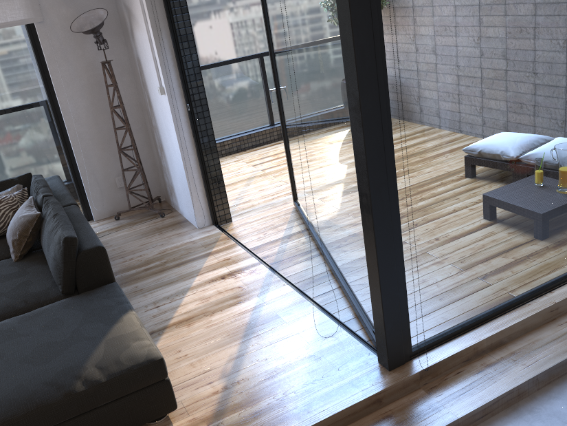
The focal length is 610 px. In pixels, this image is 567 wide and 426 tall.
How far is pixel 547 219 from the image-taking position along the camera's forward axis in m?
3.30

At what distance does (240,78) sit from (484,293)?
474cm

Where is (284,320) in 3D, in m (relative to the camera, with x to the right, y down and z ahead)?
(0.00, 0.64, 3.61)

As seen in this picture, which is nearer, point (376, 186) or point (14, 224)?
point (376, 186)

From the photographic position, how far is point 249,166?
6.74 metres

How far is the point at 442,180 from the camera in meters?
2.88

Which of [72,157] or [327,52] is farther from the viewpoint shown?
[72,157]

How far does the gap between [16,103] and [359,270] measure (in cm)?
357

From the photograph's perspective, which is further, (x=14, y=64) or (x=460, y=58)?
(x=14, y=64)

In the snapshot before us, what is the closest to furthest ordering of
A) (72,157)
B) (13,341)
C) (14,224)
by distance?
(13,341), (14,224), (72,157)

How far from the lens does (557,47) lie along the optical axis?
2.99m

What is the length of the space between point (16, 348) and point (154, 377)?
2.51 feet

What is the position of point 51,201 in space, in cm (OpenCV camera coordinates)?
(-159, -8, 421)

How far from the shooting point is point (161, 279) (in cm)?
440

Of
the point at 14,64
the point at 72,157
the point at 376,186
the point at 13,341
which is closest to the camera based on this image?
the point at 376,186

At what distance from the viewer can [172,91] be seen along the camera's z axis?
4774 millimetres

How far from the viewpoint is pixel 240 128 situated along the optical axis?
7390mm

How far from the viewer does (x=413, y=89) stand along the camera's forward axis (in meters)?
2.66

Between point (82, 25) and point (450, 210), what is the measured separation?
360 centimetres

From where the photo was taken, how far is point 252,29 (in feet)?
136

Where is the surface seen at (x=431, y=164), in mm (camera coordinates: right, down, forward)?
(688, -224, 2823)

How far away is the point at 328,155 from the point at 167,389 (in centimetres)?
154

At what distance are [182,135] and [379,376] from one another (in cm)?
271
